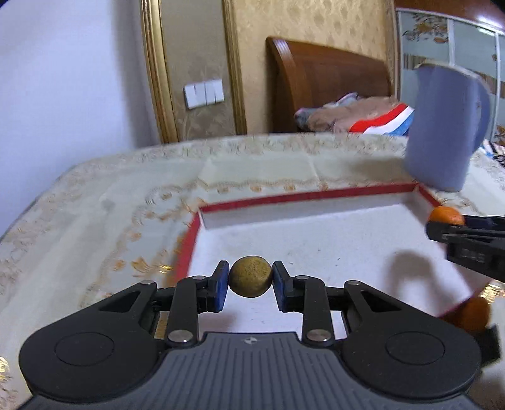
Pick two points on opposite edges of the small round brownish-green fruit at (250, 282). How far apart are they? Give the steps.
Actual span ≈ 2.6 cm
Endpoints: (250, 255), (250, 298)
Span in the image = 298 - 255 = 43 px
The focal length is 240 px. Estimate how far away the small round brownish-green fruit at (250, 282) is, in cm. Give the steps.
Distance = focal length * actual span / span in the image = 240 * 2.6 / 43 = 14.5 cm
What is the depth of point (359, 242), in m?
0.25
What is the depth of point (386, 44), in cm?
185.0
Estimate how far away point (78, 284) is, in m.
0.22
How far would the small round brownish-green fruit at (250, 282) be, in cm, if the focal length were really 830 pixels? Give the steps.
Distance = focal length * actual span / span in the image = 830 * 2.6 / 43 = 50.2 cm
